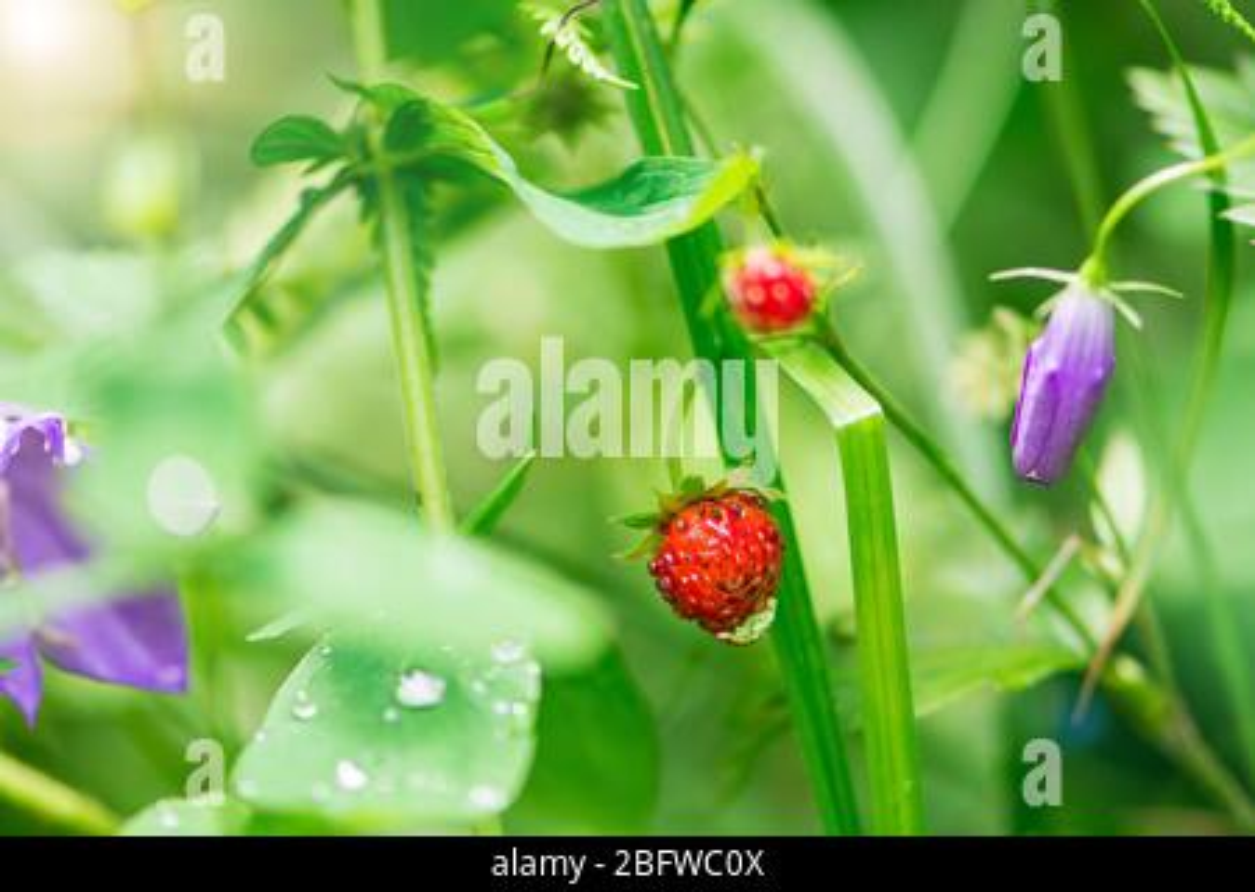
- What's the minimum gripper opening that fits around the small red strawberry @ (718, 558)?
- 1.1 centimeters
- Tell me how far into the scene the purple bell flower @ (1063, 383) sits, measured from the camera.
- 24.3 centimeters
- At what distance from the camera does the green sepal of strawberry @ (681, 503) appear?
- 25.5 centimeters
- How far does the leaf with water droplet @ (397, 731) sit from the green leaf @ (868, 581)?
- 4.2 centimeters
